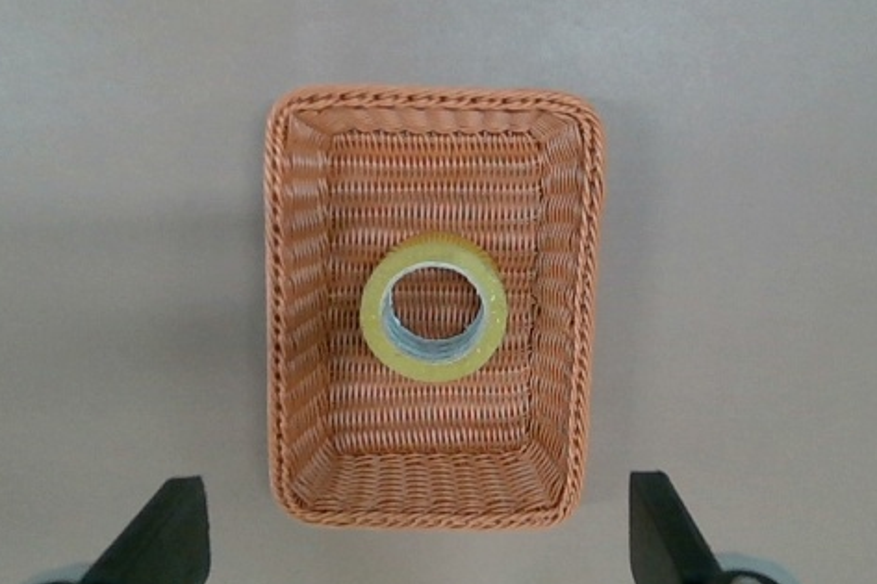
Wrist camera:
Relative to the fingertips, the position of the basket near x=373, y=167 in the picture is higher.
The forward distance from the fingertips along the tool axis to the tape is 0.374 m.
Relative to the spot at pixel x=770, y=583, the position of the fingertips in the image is higher.
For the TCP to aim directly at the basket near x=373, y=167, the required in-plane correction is 0.059 m to the left and 0.058 m up.
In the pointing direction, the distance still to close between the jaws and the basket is 0.416 m.
